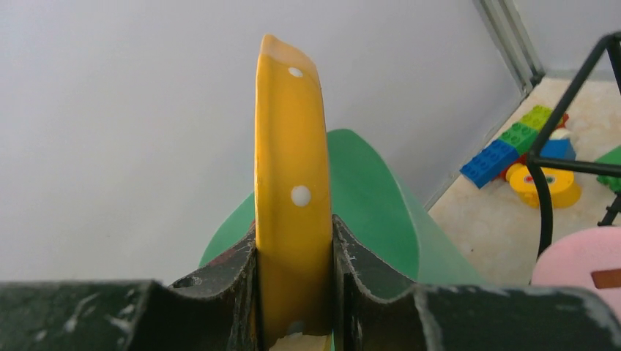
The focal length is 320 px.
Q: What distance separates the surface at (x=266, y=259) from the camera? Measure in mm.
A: 96
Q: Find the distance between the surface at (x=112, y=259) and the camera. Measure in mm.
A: 403
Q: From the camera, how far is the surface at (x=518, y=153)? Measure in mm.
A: 396
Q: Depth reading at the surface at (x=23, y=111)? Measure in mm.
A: 323
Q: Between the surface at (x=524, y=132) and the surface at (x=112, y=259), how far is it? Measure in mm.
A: 546
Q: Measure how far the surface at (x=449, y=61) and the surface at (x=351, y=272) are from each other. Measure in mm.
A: 484
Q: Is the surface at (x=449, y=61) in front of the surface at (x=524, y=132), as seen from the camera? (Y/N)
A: N
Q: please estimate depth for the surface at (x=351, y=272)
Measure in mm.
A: 82
